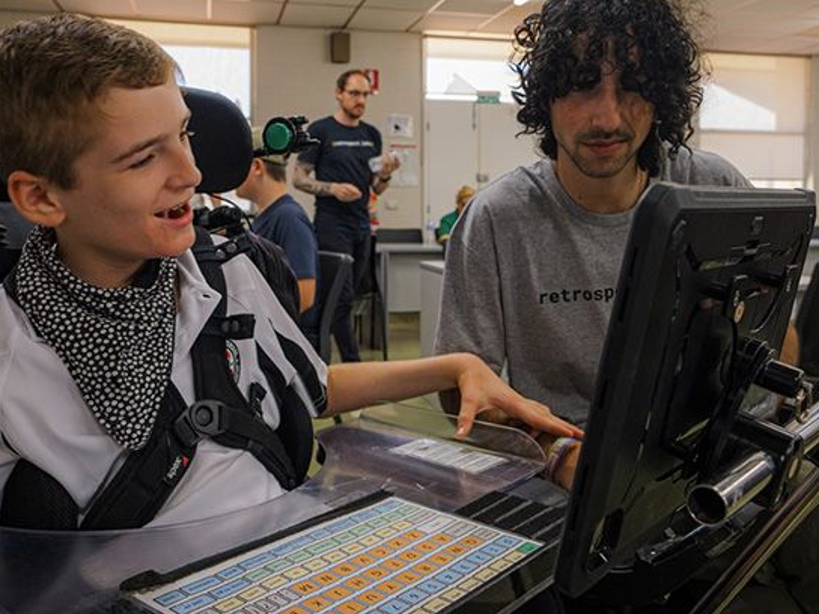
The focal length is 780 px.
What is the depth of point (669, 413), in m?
0.51
